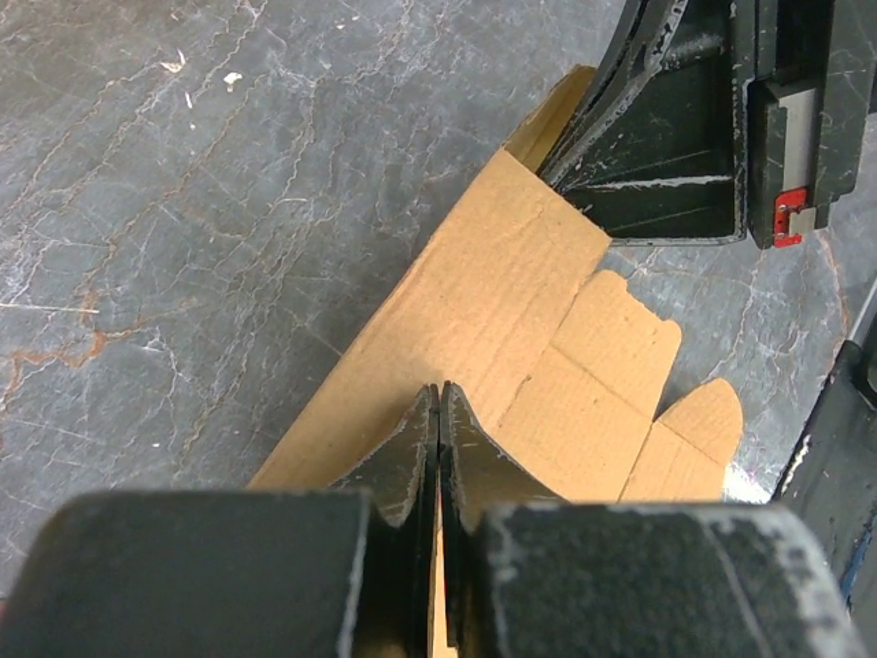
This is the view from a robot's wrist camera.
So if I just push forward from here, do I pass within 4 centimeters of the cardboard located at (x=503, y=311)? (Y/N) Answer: Y
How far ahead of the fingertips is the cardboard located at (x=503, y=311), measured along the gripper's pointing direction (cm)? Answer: Looks like 2.9 centimeters.
